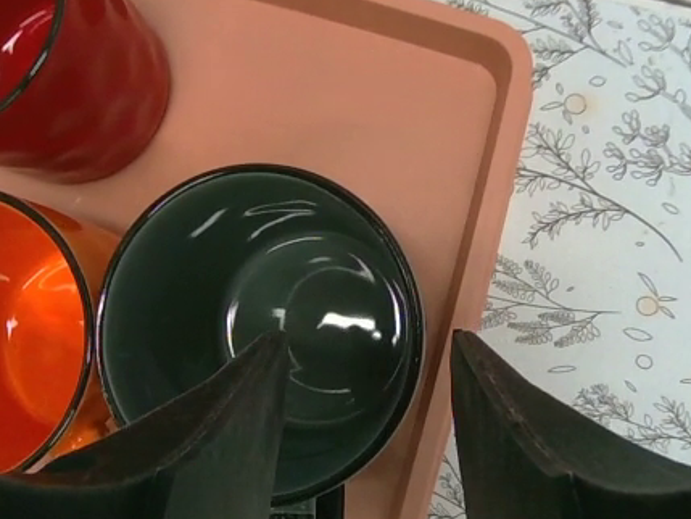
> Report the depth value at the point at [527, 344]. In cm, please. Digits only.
25.8
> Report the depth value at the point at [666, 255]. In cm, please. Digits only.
25.4
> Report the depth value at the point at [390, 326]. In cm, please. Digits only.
17.6
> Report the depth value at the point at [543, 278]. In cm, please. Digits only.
26.0
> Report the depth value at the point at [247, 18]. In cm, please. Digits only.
27.1
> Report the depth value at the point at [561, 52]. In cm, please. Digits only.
26.9
